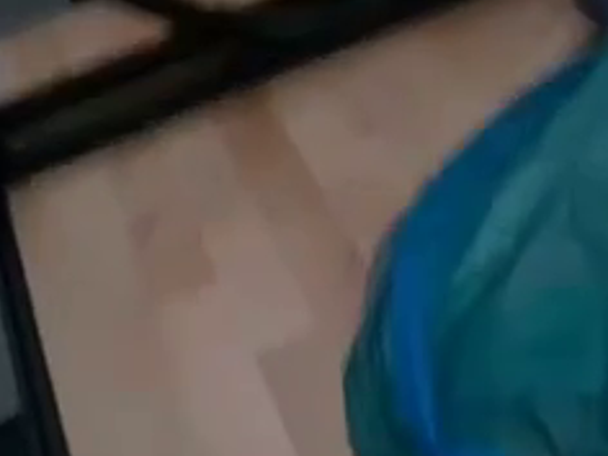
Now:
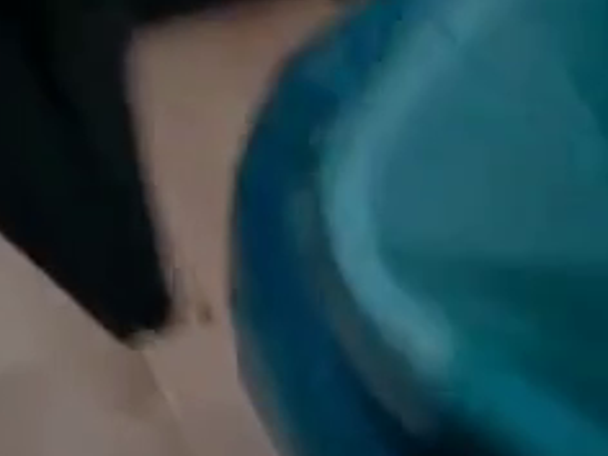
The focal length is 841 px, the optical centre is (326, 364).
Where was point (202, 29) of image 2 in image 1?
[422, 35]
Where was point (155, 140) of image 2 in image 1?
[391, 138]
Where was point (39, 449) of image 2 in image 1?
[320, 407]
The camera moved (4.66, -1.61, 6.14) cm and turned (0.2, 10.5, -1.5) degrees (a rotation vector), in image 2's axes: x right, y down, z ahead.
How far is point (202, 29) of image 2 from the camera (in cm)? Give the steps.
Same point in image 1: (422, 35)
Lens distortion: small
Without the rotation = (422, 35) rotated by (-0.2, -10.5, 1.5) degrees = (276, 41)
Disparity in x = 276 - 202 = 74 px
Pixels from centre = 276 - 326 = -50 px
Depth = (focal length * move right - pixels from centre * move ahead) / disparity = (841 * 4.66 - (-50) * 6.14) / 74 = (3919.06 - (-307)) / 74 = 4226.06 / 74 = 57.1 cm
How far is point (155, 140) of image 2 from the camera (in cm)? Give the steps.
Same point in image 1: (391, 138)
Lens distortion: small
Without the rotation = (391, 138) rotated by (-0.2, -10.5, 1.5) degrees = (242, 140)
Disparity in x = 242 - 155 = 87 px
Pixels from centre = 242 - 326 = -84 px
Depth = (focal length * move right - pixels from centre * move ahead) / disparity = (841 * 4.66 - (-84) * 6.14) / 87 = (3919.06 - (-515.76)) / 87 = 4434.82 / 87 = 51.0 cm
